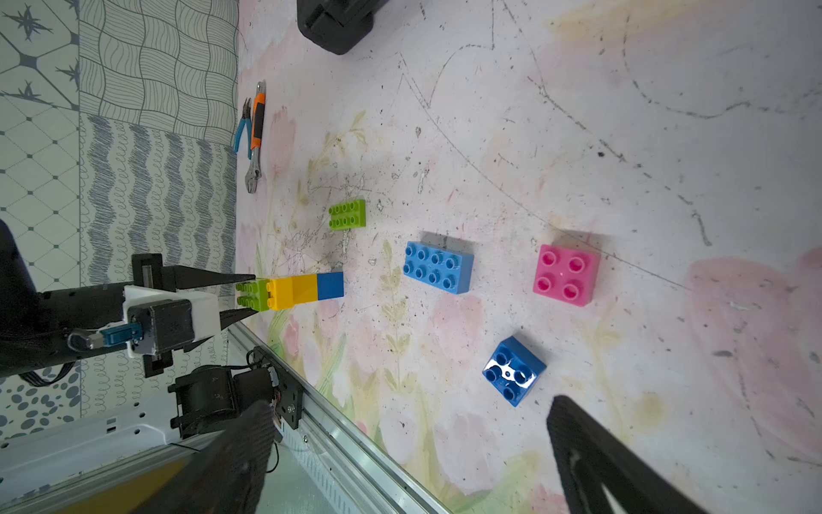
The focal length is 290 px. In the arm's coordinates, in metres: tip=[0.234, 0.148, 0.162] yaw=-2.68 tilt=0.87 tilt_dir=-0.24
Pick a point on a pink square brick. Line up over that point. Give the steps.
Pink square brick: pixel (566, 268)
Spot straight below the gripper: (552, 335)
Error right in the picture ~ 0.017 m
Error up in the picture ~ 0.045 m
Picture right, in the arm's axes = (cos(yaw), sin(yaw)) = (cos(-2.68), sin(-2.68)) = (-0.895, -0.445)
Picture up, in the arm's axes = (-sin(yaw), cos(yaw)) = (0.445, -0.895)
Move = error right * picture right + error up * picture up = 0.017 * (-0.895, -0.445) + 0.045 * (0.445, -0.895) = (0.005, -0.048) m
New position = tip + move = (0.234, 0.148) + (0.005, -0.048) = (0.239, 0.100) m
Distance to move = sqrt(0.005**2 + (-0.048)**2) = 0.048 m
Lined up to begin with (within 0.02 m)? 0.048 >= 0.02, so no
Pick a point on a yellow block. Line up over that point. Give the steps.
Yellow block: pixel (281, 290)
Spot straight below the gripper: (552, 335)
Error right in the picture ~ -0.248 m
Error up in the picture ~ 0.023 m
Picture right, in the arm's axes = (cos(yaw), sin(yaw)) = (cos(-2.68), sin(-2.68)) = (-0.895, -0.445)
Picture up, in the arm's axes = (-sin(yaw), cos(yaw)) = (0.445, -0.895)
Move = error right * picture right + error up * picture up = -0.248 * (-0.895, -0.445) + 0.023 * (0.445, -0.895) = (0.232, 0.090) m
New position = tip + move = (0.234, 0.148) + (0.232, 0.090) = (0.466, 0.238) m
Distance to move = sqrt(0.232**2 + 0.090**2) = 0.249 m
Lined up to begin with (within 0.02 m)? 0.249 >= 0.02, so no
